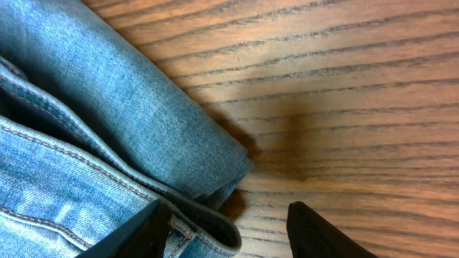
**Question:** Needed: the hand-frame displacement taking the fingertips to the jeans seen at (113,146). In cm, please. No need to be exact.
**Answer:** left by 6 centimetres; up by 1 centimetre; forward by 3 centimetres

